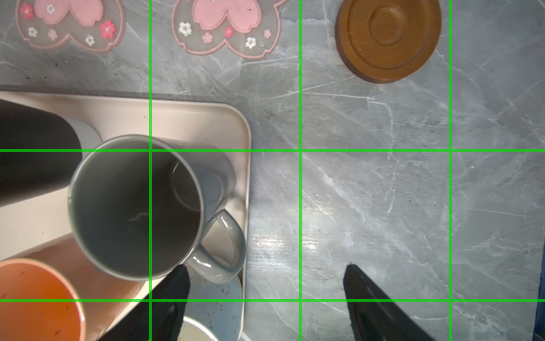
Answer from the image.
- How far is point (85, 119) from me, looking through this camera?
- 22.0 centimetres
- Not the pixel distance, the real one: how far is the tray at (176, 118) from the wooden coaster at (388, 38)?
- 24.9 centimetres
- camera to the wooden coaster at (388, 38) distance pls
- 20.9 centimetres
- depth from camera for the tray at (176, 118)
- 21.9 centimetres
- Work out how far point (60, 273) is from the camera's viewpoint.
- 13.5 centimetres
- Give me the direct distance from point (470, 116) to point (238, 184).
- 27.8 centimetres
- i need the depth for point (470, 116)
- 22.1 centimetres
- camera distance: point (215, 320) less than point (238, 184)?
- Yes
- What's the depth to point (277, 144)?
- 22.3 centimetres
